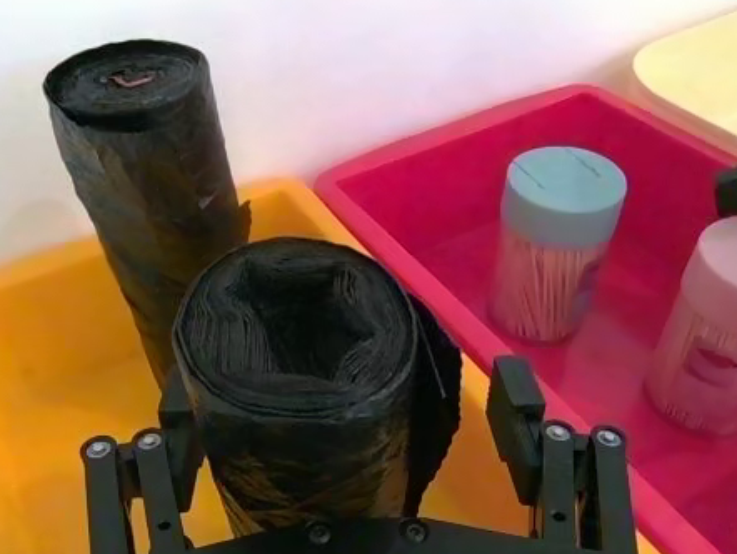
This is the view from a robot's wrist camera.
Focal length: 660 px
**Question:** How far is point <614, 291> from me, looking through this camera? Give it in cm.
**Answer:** 36.0 cm

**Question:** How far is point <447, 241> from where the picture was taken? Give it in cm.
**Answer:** 38.6 cm

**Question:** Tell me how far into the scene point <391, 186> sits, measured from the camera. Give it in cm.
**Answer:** 34.3 cm

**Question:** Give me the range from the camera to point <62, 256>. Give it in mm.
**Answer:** 271 mm

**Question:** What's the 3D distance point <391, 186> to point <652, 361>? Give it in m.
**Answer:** 0.150 m

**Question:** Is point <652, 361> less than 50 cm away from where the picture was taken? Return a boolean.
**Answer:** true

